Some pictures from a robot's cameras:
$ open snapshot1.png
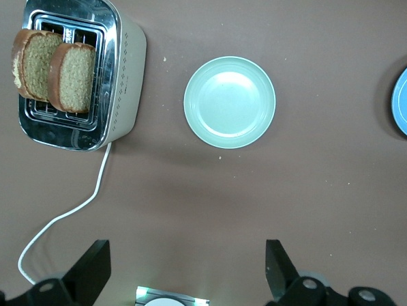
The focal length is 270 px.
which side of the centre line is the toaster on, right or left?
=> left
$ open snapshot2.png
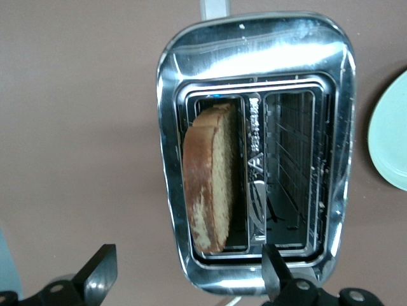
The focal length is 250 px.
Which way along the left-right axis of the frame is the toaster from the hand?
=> right
